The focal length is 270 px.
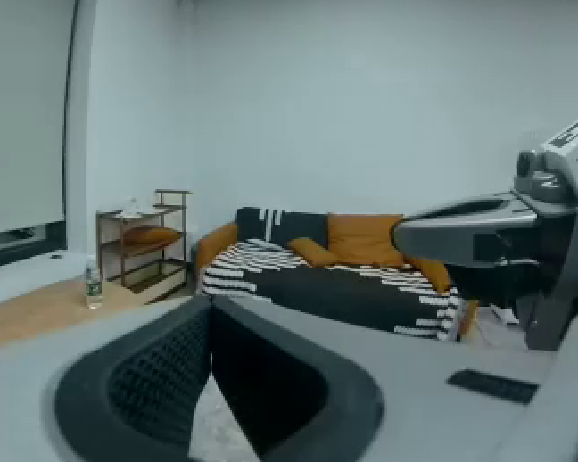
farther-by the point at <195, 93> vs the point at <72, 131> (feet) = 3
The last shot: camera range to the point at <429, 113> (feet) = 6
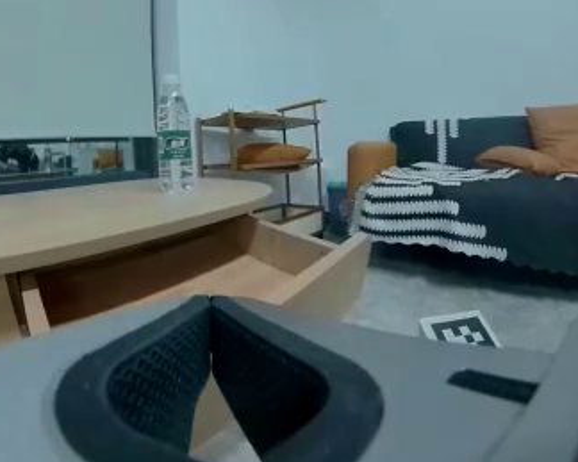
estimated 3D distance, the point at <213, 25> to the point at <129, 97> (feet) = 2
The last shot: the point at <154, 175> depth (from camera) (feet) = 4
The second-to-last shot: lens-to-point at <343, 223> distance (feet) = 7
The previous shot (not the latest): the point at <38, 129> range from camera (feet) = 4
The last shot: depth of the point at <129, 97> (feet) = 3
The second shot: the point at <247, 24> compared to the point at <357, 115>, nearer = point at <247, 24>
